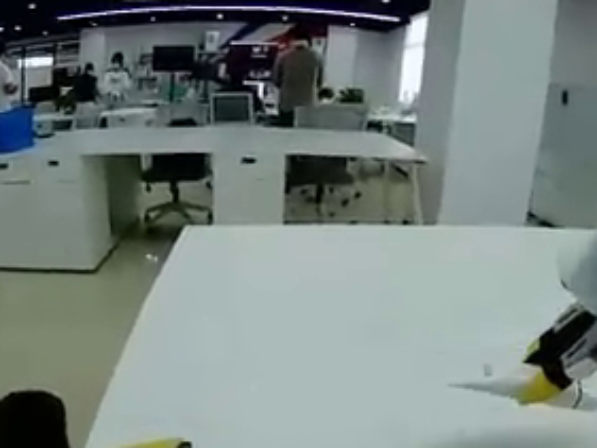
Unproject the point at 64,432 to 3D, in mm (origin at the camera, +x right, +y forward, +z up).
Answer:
(-722, 1092, -582)

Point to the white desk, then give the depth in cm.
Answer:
(336, 338), 65.1 cm

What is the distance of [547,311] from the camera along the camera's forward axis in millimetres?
713

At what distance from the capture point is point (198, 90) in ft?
17.247

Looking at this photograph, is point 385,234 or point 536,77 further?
point 536,77

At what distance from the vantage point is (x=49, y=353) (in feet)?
5.625

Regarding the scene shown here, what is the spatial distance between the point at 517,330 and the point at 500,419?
0.240m

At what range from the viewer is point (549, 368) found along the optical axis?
369mm

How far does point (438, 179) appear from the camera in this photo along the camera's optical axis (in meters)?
2.779

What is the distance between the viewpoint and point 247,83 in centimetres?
478.0

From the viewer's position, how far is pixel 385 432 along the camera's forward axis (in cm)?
45.7

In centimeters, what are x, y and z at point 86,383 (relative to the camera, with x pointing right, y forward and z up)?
(-87.6, 156.9, -60.5)

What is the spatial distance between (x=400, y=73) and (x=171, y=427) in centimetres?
524.1

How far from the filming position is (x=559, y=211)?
127.49 inches

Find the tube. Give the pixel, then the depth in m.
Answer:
(502, 385), 0.394 m

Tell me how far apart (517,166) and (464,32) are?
0.964m

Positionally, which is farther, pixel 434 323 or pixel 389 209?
pixel 389 209

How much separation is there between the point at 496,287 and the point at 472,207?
83.62 inches

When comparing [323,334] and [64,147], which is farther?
[64,147]
